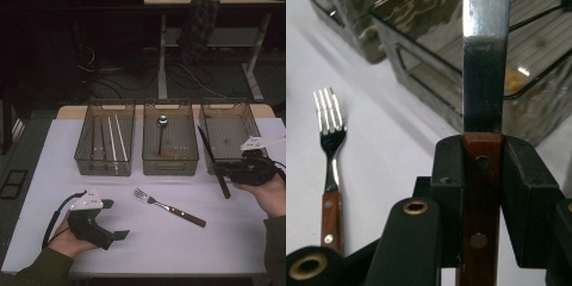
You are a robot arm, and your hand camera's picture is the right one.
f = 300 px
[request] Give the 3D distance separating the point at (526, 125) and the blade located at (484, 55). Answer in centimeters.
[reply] The direct distance between the point at (526, 125) and the blade located at (484, 55) works out to 11.3 cm.
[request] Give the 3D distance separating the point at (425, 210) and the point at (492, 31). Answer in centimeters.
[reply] The direct distance between the point at (425, 210) and the point at (492, 31) works out to 5.3 cm.
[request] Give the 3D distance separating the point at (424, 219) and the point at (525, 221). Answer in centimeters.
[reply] The direct distance between the point at (424, 219) and the point at (525, 221) works out to 2.5 cm.
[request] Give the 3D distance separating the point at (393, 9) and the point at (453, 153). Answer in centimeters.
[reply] The direct distance between the point at (393, 9) and the point at (453, 153) works out to 23.5 cm.
